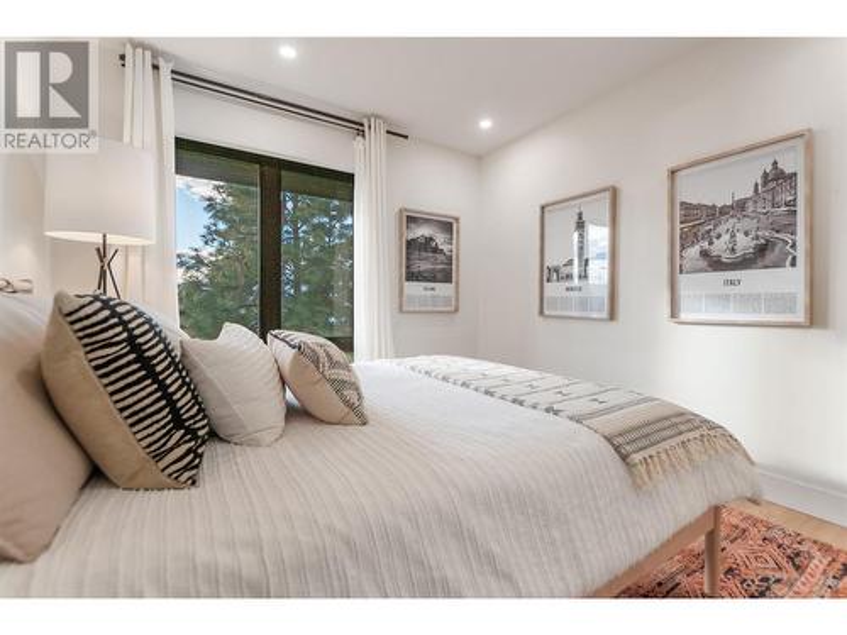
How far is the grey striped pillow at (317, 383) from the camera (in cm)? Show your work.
Edge pixels: (269, 332), (367, 423)
True span ~ 39.0 cm
Apparent span = sqrt((367 - 269)**2 + (423 - 332)**2) = 134 px
Focal length ~ 400 px
Depth = focal length * true span / apparent span = 400 * 39.0 / 134 = 116.4 cm
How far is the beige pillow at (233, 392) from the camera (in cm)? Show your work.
Edge pixels: (223, 325), (273, 442)
True span ~ 32.1 cm
Apparent span = sqrt((273 - 223)**2 + (442 - 325)**2) = 127 px
Depth = focal length * true span / apparent span = 400 * 32.1 / 127 = 101.1 cm
